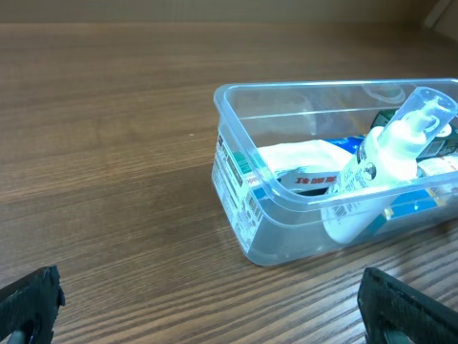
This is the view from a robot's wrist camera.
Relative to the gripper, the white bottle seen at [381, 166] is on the right.
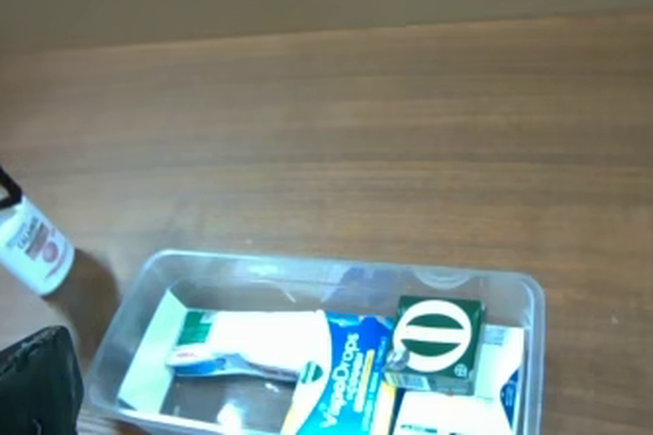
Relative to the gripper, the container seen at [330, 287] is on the left.
